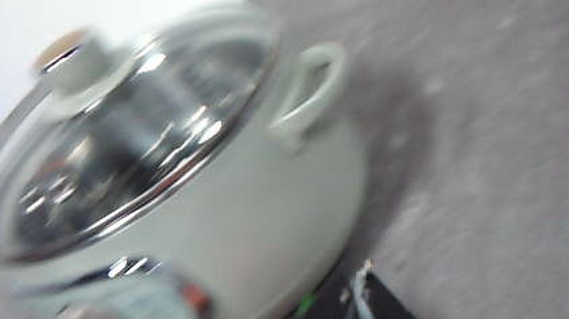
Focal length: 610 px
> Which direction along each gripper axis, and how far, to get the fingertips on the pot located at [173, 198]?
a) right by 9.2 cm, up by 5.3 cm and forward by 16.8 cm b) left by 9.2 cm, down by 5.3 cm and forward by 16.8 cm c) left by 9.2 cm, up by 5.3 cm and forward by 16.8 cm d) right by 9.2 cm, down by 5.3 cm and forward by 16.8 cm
b)
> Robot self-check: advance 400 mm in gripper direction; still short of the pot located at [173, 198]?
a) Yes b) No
b)
